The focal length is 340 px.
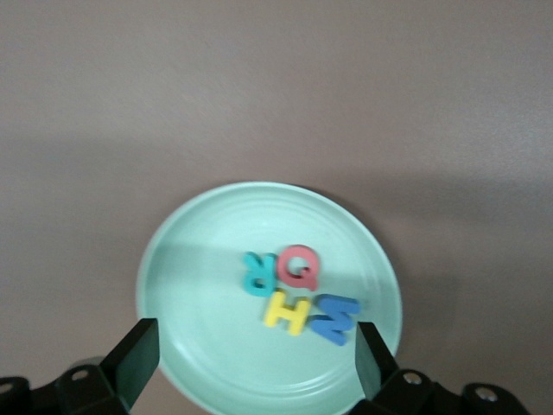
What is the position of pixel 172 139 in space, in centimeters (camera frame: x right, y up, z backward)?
(-8.4, 5.6, -26.3)

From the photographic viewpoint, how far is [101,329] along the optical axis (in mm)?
303

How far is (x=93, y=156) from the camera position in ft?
0.90

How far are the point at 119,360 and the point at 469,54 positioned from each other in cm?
26.8

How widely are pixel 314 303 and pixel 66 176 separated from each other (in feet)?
0.76

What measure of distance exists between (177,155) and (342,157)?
0.422ft

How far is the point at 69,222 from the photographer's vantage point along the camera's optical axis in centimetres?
28.7

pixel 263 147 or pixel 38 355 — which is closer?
pixel 263 147

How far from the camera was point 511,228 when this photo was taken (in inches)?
9.59

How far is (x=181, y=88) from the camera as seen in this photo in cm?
25.5

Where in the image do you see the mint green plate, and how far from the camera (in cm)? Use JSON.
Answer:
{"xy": [190, 346], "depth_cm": 28.3}

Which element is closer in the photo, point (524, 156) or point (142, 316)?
point (524, 156)

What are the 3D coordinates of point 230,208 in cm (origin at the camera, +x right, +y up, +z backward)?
(-3.8, 0.2, -25.8)

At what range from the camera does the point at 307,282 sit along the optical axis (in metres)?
0.26

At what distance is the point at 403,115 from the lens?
0.24 metres

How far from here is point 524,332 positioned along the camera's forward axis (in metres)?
0.26

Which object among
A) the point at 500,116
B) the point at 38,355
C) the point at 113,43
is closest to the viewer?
the point at 500,116

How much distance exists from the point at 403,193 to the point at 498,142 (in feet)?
0.24
